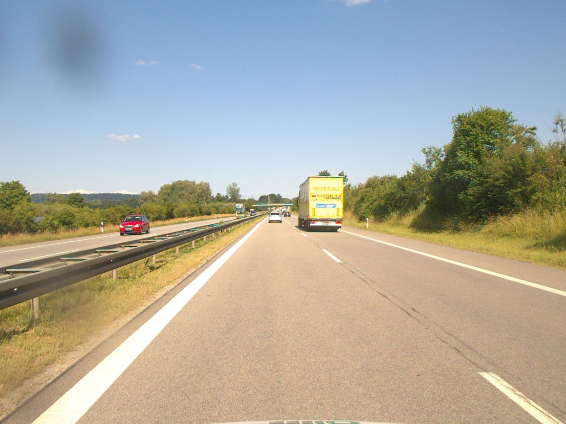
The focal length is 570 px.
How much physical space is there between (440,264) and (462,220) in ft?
67.8

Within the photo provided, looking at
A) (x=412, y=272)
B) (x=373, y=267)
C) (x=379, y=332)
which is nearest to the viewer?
(x=379, y=332)

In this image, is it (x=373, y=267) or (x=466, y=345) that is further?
(x=373, y=267)

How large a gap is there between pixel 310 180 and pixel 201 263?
2574cm

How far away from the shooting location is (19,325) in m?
7.25

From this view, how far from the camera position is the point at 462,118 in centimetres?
3648

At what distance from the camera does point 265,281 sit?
12.4 m

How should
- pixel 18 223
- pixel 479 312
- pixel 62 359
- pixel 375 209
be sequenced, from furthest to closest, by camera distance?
pixel 375 209
pixel 18 223
pixel 479 312
pixel 62 359

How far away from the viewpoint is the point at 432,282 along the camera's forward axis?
12408 mm

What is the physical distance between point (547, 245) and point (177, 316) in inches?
782

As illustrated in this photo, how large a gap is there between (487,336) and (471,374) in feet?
5.91

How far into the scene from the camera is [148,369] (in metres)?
5.48

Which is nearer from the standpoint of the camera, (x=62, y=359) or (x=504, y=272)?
(x=62, y=359)

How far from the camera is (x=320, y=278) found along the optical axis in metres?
13.0

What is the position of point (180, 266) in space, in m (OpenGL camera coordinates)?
(-2.71, -1.37, -15.10)

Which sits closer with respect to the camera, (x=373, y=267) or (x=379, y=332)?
(x=379, y=332)

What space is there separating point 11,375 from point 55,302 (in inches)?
139

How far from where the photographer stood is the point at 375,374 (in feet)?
17.6

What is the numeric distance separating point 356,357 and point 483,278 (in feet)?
26.7

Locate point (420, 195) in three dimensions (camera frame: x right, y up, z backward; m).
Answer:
(13.04, 1.50, -54.28)

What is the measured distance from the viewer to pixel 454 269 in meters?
15.2

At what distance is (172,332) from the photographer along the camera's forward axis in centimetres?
716

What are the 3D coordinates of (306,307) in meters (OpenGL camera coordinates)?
(0.37, -1.45, -9.08)
